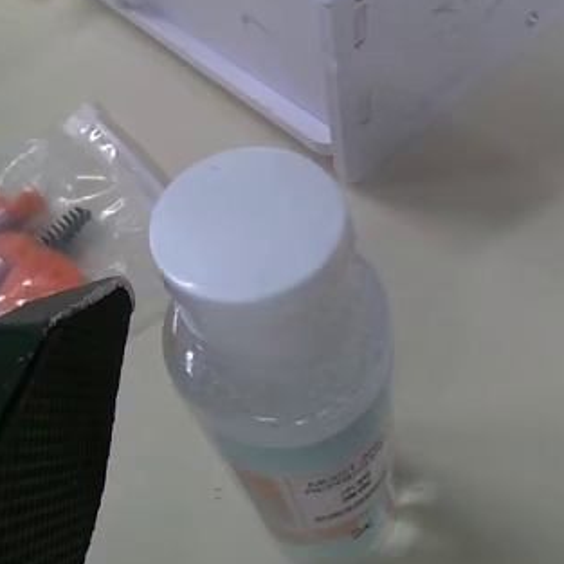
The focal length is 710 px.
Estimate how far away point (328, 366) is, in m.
0.091
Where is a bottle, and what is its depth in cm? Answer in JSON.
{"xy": [278, 337], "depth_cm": 8.0}
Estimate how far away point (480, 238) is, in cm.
19.1
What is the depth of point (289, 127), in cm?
21.2
